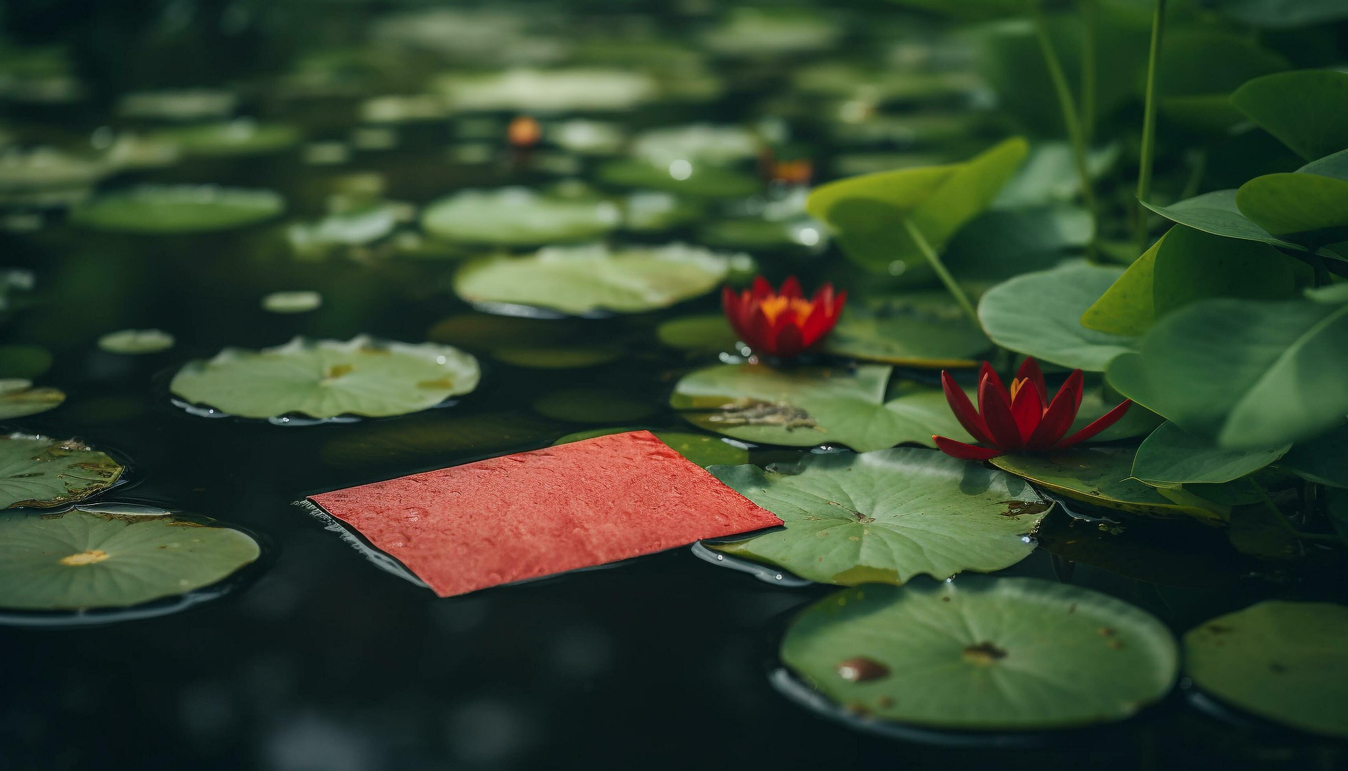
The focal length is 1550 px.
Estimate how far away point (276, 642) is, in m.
0.616
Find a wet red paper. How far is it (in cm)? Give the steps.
Location: (544, 512)
Edges: (313, 500), (770, 512)
Span in pixels = sqrt((770 - 313)^2 + (512 - 500)^2) = 457 px
Real span ≈ 20.3 cm
Depth = focal length * real span / span in pixels = 1550 * 20.3 / 457 = 68.9 cm
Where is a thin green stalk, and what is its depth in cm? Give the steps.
Location: (940, 269)
Edges: (903, 218), (977, 324)
Span in pixels = sqrt((977 - 903)^2 + (324 - 218)^2) = 129 px
Real span ≈ 7.3 cm
Depth = focal length * real span / span in pixels = 1550 * 7.3 / 129 = 87.7 cm
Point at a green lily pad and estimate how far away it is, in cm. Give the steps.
Location: (983, 654)
Edges: (781, 648), (1177, 662)
Span in pixels = sqrt((1177 - 781)^2 + (662 - 648)^2) = 396 px
Real span ≈ 15.1 cm
Depth = focal length * real span / span in pixels = 1550 * 15.1 / 396 = 59.1 cm
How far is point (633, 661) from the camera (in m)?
0.608
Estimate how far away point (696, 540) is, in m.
0.672
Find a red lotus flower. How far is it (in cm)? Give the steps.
Location: (1019, 414)
Edges: (932, 438), (1131, 405)
Span in pixels = sqrt((1131 - 932)^2 + (438 - 405)^2) = 202 px
Real span ≈ 9.4 cm
Depth = focal length * real span / span in pixels = 1550 * 9.4 / 202 = 72.1 cm
